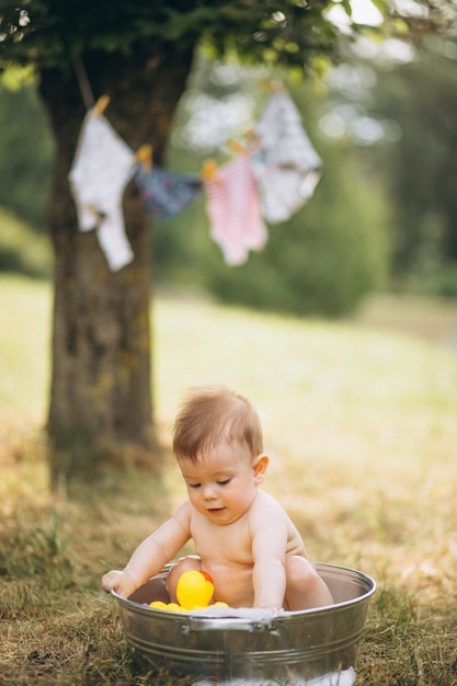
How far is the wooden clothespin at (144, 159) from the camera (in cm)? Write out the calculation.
Edges: (145, 144), (145, 172)
Real size ≈ 14.3 cm
Size in pixels = 172 - 144 = 28 px
Focal length ≈ 890 px
Depth = focal length * real size / size in pixels = 890 * 14.3 / 28 = 454.5 cm
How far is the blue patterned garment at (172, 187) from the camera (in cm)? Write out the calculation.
Edges: (133, 176), (199, 193)
Real size ≈ 36.1 cm
Size in pixels = sqrt((199 - 133)^2 + (193 - 176)^2) = 68 px
Depth = focal length * real size / size in pixels = 890 * 36.1 / 68 = 472.5 cm
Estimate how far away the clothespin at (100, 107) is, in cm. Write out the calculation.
Edges: (107, 94), (92, 117)
Real size ≈ 13.2 cm
Size in pixels = sqrt((107 - 92)^2 + (117 - 94)^2) = 27 px
Depth = focal length * real size / size in pixels = 890 * 13.2 / 27 = 435.1 cm
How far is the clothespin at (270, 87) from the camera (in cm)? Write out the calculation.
Edges: (260, 85), (282, 88)
Real size ≈ 12.9 cm
Size in pixels = sqrt((282 - 260)^2 + (88 - 85)^2) = 22 px
Depth = focal length * real size / size in pixels = 890 * 12.9 / 22 = 521.9 cm
